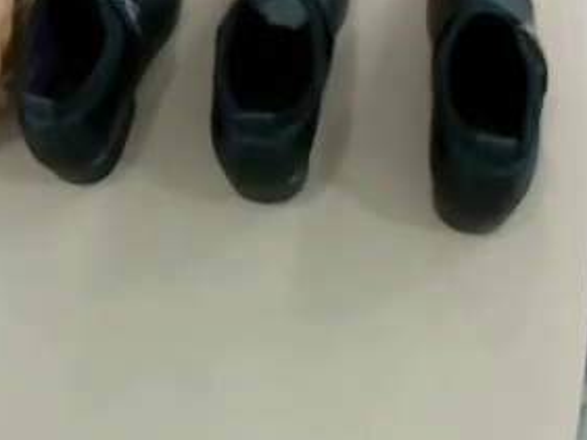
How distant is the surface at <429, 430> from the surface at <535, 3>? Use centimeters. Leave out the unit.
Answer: 36.4
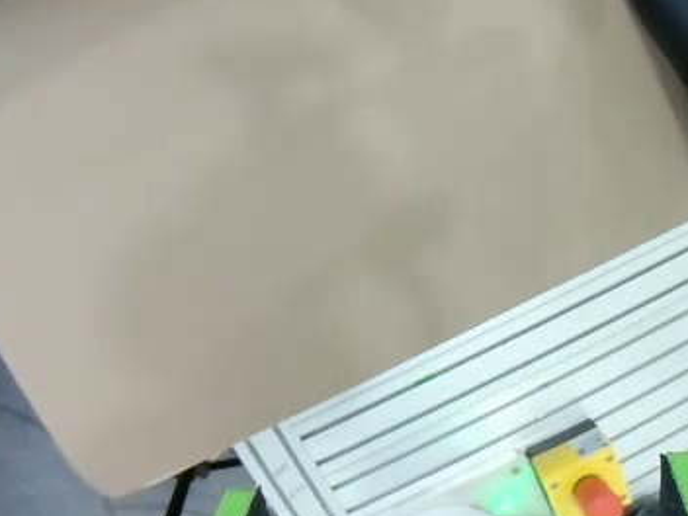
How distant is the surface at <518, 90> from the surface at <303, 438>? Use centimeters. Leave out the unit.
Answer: 37.2
